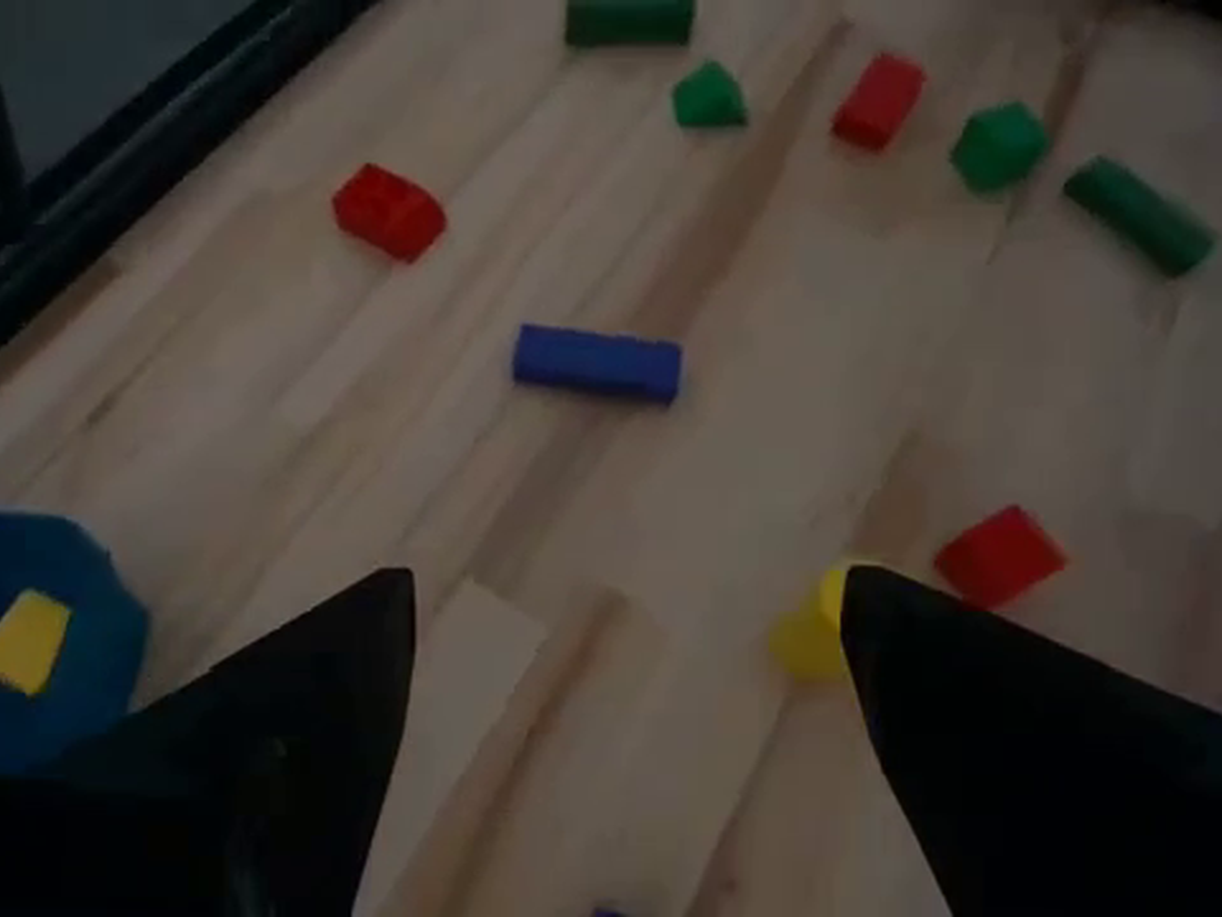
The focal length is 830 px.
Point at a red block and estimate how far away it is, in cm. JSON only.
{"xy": [999, 559], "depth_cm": 31.6}
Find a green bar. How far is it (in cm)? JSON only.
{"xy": [1106, 189], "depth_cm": 42.8}
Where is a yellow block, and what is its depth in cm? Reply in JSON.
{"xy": [14, 658], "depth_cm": 27.4}
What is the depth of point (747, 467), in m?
0.367
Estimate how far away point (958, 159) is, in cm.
44.5
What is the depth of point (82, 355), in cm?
38.7
